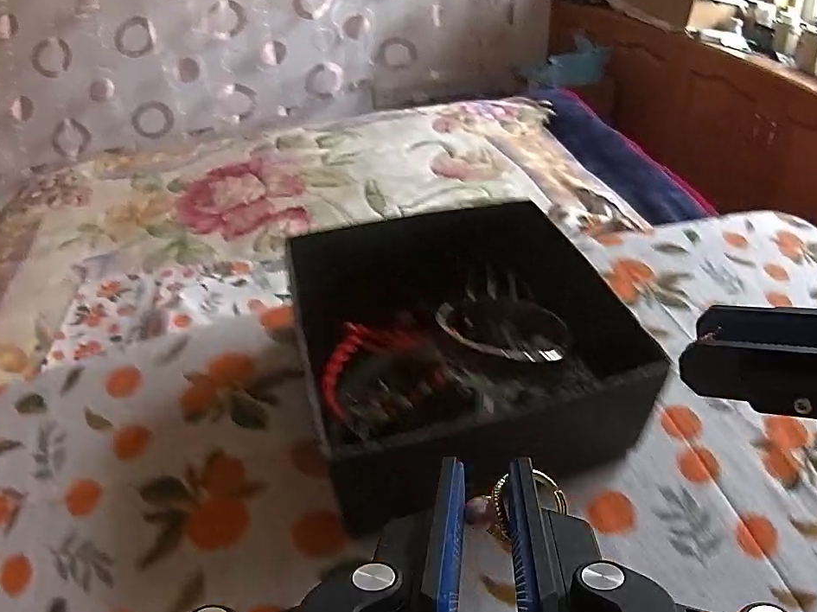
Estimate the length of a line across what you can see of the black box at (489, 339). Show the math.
Physical size ≈ 13.7 cm
Edges: (308, 391), (621, 302)
Size in the image = sqrt((621 - 308)^2 + (391 - 302)^2) = 325 px
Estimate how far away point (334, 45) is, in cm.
165.2
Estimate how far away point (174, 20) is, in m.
1.308
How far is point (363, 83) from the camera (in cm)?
180.5
